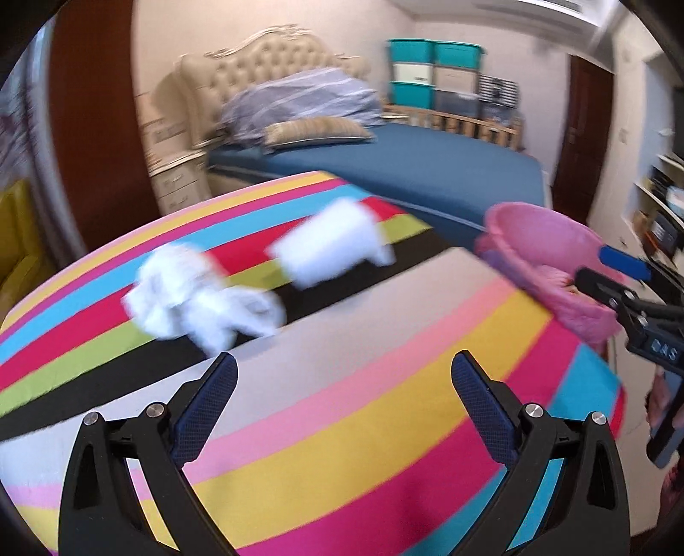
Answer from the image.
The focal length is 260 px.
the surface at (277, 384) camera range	6.2in
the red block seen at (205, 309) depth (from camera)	no red block in this image
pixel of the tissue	(200, 299)
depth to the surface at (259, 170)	47.9in
